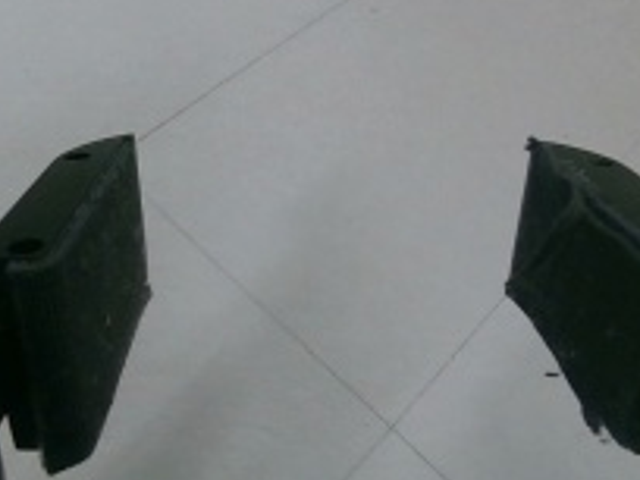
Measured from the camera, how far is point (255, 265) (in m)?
0.160

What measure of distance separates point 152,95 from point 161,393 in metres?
0.081

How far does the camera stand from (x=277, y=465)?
139 millimetres

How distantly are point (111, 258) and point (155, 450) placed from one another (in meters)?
0.057

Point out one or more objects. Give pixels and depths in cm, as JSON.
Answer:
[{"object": "table", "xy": [296, 67], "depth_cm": 19.3}]

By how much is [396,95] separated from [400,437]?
0.095 m

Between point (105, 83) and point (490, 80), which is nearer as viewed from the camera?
point (105, 83)

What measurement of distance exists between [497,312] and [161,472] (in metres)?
0.085

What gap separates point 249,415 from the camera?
5.62 inches

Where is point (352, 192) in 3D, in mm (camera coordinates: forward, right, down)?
(174, 8, -12)

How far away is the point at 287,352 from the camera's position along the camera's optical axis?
0.495 ft

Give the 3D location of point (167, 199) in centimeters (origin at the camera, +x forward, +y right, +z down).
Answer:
(16.5, -3.7, -1.0)

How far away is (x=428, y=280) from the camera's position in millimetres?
166

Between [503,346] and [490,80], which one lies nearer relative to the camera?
[503,346]

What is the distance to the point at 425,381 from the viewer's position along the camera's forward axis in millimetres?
153

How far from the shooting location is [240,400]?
0.473 ft

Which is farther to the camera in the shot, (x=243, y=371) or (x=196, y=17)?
(x=196, y=17)

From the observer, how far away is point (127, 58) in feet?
0.607
